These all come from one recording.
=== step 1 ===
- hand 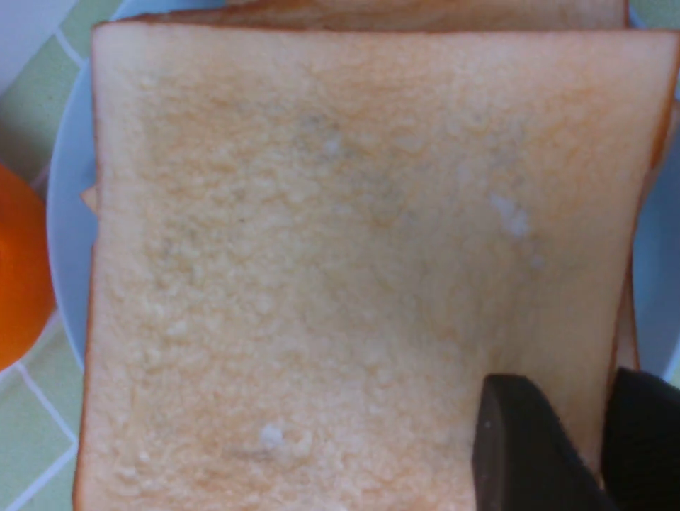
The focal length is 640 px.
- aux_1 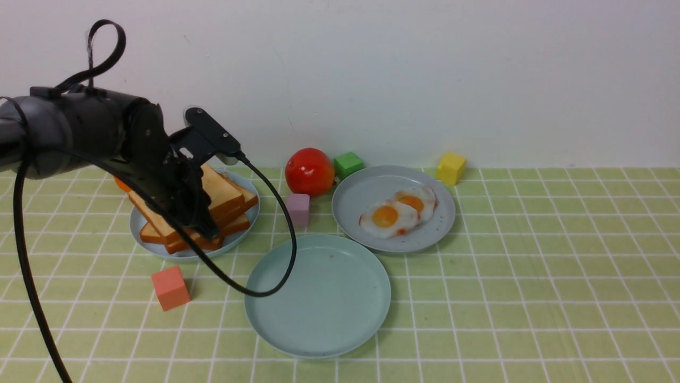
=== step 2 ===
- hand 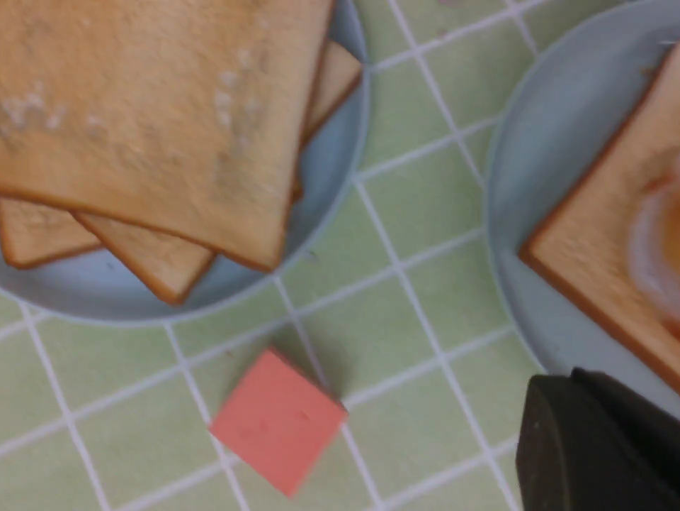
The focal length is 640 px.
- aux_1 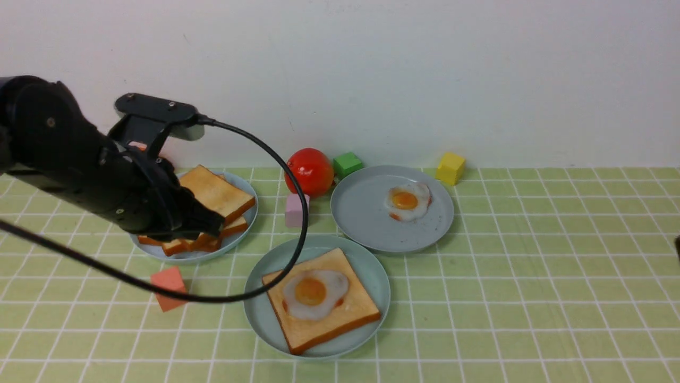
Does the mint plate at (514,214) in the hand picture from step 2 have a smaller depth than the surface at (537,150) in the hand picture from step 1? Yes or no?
No

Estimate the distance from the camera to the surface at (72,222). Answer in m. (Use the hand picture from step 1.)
0.204

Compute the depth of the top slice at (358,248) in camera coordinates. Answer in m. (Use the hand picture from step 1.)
0.121

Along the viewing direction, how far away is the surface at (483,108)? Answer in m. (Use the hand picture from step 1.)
0.115

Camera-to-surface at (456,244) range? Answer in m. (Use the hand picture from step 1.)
0.118

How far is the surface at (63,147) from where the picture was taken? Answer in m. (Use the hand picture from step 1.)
0.203

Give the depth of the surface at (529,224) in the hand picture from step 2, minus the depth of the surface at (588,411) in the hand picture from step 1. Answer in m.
0.169

